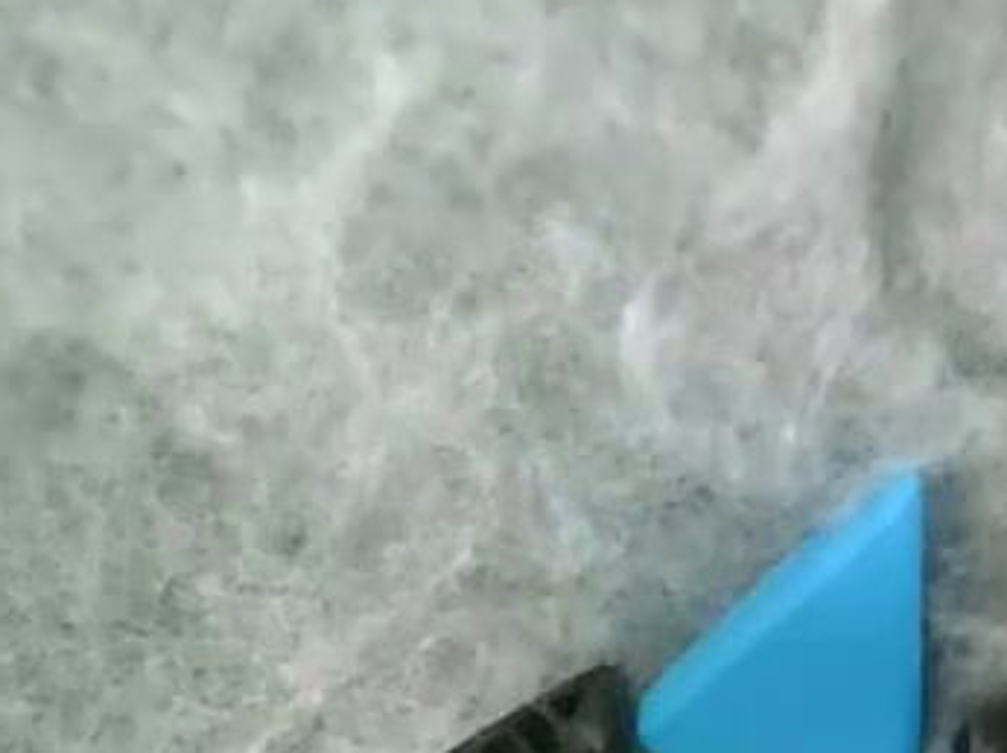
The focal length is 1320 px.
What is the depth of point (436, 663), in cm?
12.0
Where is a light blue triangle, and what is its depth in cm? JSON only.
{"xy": [812, 681], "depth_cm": 11.3}
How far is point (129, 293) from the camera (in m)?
0.11
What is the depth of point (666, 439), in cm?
11.2
